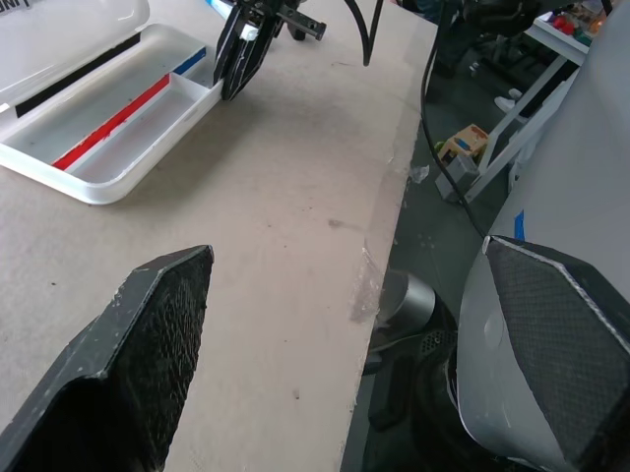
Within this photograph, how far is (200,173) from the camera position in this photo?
10.71 inches

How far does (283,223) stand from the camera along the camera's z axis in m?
0.270

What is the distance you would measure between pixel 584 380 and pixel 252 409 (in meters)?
0.158

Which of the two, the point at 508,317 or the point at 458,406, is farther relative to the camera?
the point at 458,406

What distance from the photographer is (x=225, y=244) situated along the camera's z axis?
0.244 metres

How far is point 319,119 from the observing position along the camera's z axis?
1.191 feet

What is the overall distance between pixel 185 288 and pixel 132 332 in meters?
0.022

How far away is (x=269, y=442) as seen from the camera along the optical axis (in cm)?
18.3

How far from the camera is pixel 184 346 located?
8.1 cm

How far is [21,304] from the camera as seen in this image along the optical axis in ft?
0.595

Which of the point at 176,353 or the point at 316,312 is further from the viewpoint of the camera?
the point at 316,312

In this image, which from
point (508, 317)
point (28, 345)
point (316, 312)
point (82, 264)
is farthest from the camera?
point (316, 312)

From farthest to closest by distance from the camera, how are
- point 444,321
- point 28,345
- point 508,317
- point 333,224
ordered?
1. point 444,321
2. point 333,224
3. point 28,345
4. point 508,317

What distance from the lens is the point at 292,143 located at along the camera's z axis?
328 mm

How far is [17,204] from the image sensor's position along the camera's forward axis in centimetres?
21.0

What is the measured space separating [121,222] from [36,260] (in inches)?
1.83

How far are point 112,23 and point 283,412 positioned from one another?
0.988 ft

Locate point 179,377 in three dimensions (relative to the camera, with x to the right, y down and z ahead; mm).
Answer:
(-27, 28, 78)

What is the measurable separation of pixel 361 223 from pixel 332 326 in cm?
9.3

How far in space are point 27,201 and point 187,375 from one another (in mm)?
194

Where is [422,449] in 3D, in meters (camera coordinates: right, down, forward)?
(0.079, 0.157, 0.282)

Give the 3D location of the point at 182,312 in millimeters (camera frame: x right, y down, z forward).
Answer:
(-28, 16, 81)
